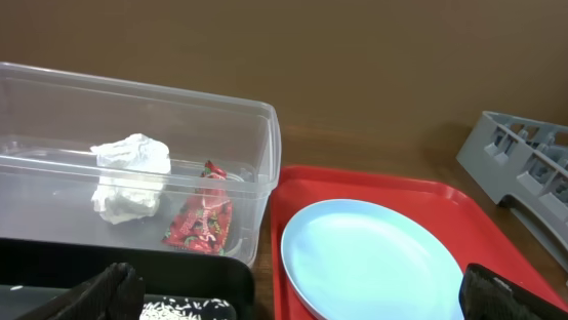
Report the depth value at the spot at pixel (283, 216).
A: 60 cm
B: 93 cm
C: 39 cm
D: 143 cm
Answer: C
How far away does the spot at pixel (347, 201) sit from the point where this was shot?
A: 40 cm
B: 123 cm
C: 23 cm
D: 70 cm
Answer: A
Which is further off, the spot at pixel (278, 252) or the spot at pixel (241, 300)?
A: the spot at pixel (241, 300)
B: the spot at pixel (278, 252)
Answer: B
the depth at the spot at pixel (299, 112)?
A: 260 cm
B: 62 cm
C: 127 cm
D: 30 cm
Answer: B
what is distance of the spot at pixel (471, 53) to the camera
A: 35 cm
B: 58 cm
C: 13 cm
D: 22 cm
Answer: B
